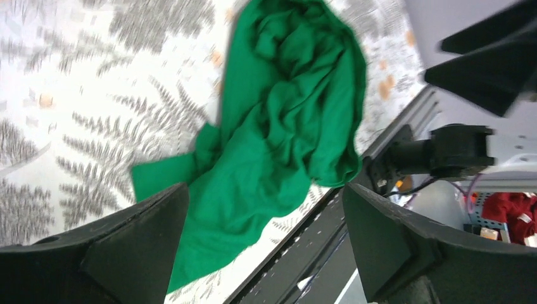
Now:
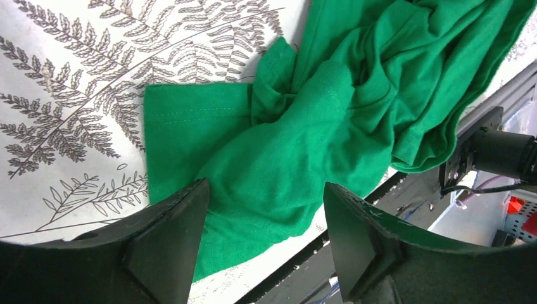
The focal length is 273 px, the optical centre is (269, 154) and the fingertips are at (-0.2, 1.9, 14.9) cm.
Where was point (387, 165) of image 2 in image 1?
[309, 184]
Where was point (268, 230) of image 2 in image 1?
[226, 240]
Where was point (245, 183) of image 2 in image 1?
[201, 210]
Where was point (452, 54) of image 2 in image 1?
[324, 103]
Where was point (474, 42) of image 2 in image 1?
[336, 93]
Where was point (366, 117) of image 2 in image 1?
[280, 155]
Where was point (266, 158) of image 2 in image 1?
[210, 191]
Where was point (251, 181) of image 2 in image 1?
[204, 208]
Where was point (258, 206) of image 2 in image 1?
[215, 224]
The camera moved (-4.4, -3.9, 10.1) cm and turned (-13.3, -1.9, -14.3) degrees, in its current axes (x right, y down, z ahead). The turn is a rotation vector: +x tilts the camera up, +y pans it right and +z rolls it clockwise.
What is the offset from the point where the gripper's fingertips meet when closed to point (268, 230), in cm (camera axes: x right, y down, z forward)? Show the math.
Same point in image 1: (226, 240)
Lens distortion: small
Corrected for the turn = (226, 240) rotated by (13.3, 1.9, 14.3) degrees = (225, 163)
Parallax in y = 163 − 230 = -67 px
Pixels from centre = 163 − 154 = 9 px
Depth = (focal length × move down − pixels from centre × move ahead) ÷ parallax = (273 × (-3.9) − 9 × 10.1) ÷ (-67) = (-1064.7 − 90.9) ÷ (-67) = -1155.6 ÷ (-67) = 17.2 cm
Right of the camera = (x − centre x) × depth ÷ focal length = (268 − 269) × 17.2 ÷ 273 = -0.1 cm
Down from the camera = (y − centre y) × depth ÷ focal length = (230 − 154) × 17.2 ÷ 273 = 4.8 cm
Offset = (right, down, depth) − fingertips = (-0.1, 4.8, 17.2) − (-0.2, 1.9, 14.9) = (0.1, 2.9, 2.3) cm
If I closed now, would that point be between the fingertips? no
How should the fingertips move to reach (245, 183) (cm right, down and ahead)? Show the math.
Same point in image 1: (201, 210)
Lens distortion: small
Corrected for the turn = (201, 210) rotated by (13.3, 1.9, 14.3) degrees = (208, 129)
Parallax in y = 129 − 183 = -54 px
Pixels from centre = 129 − 154 = -25 px
Depth = (focal length × move down − pixels from centre × move ahead) ÷ parallax = (273 × (-3.9) − (-25) × 10.1) ÷ (-54) = (-1064.7 − (-252.5)) ÷ (-54) = -812.2 ÷ (-54) = 15.0 cm
Right of the camera = (x − centre x) × depth ÷ focal length = (245 − 269) × 15.0 ÷ 273 = -1.3 cm
Down from the camera = (y − centre y) × depth ÷ focal length = (183 − 154) × 15.0 ÷ 273 = 1.6 cm
Offset = (right, down, depth) − fingertips = (-1.3, 1.6, 15.0) − (-0.2, 1.9, 14.9) = (-1.1, -0.3, 0.1) cm
If I closed now, would that point be between the fingertips? yes
